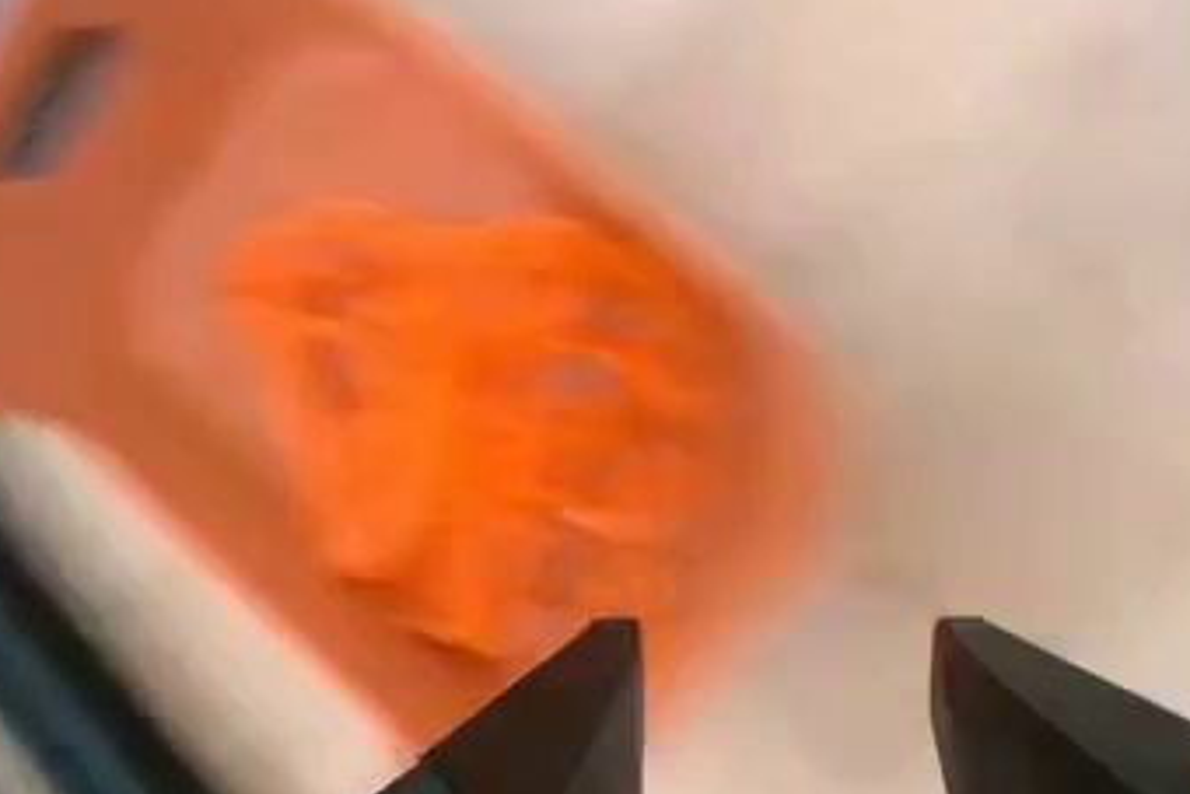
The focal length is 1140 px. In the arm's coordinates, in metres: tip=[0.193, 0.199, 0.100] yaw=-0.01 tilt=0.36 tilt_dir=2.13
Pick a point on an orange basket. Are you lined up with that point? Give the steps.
Orange basket: pixel (155, 267)
Going straight down, the gripper lands at: (855, 563)
Offset right in the picture ≈ -0.141 m
Offset up in the picture ≈ 0.060 m
Picture right, in the arm's axes = (cos(yaw), sin(yaw)) = (cos(-0.01), sin(-0.01)) = (1.000, -0.010)
Picture up, in the arm's axes = (-sin(yaw), cos(yaw)) = (0.010, 1.000)
Move = offset right × picture right + offset up × picture up = -0.141 × (1.000, -0.010) + 0.060 × (0.010, 1.000) = (-0.140, 0.061) m
Goal = tip + move = (0.193, 0.199) + (-0.140, 0.061) = (0.053, 0.260) m
Length of the move = √((-0.140)² + 0.061²) = 0.153 m
Lined up (within 0.02 m)? 0.153 ≥ 0.02, so no
